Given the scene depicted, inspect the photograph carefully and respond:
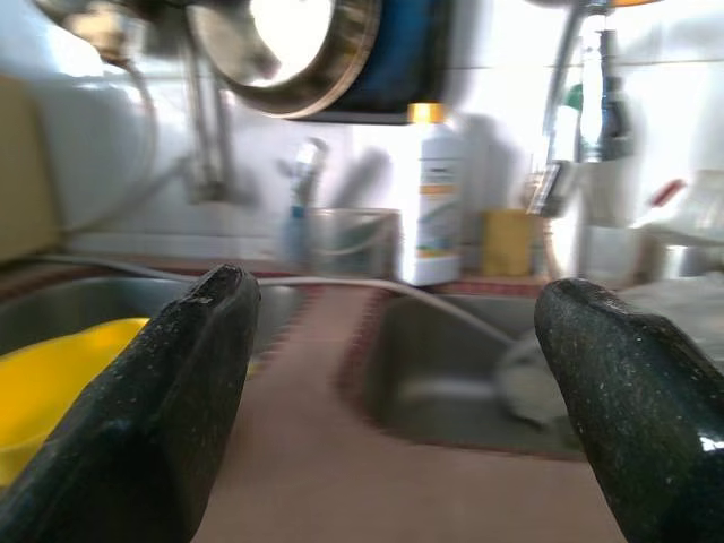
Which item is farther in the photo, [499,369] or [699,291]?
[499,369]

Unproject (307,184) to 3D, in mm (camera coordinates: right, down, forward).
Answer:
(-73, -103, 607)

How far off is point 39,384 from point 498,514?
10.86 inches

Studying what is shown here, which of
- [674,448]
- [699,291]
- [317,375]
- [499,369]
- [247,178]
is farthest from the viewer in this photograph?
[247,178]

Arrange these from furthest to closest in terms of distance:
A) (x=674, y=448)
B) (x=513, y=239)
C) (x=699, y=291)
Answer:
(x=513, y=239)
(x=699, y=291)
(x=674, y=448)

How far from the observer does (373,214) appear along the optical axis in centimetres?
57.0

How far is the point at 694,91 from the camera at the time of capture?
56.7cm

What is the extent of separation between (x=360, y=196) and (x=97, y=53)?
35.6 centimetres

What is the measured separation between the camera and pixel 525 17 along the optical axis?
575mm

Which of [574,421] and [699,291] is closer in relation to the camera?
[574,421]

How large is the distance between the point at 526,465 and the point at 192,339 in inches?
10.20

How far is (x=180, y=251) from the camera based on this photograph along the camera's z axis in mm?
737

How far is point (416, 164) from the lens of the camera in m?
0.548

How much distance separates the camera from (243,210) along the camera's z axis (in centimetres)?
70.2

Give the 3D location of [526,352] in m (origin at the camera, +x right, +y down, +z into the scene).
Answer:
(0.187, 0.102, 0.517)

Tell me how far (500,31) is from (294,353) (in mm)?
480

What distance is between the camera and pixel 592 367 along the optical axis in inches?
3.10

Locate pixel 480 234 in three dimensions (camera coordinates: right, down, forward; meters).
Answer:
(0.165, -0.039, 0.639)

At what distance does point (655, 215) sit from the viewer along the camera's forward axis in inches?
22.58

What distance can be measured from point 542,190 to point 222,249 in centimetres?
47.7

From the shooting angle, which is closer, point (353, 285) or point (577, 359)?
point (577, 359)

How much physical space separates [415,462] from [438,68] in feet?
1.557

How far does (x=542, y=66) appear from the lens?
0.585 metres
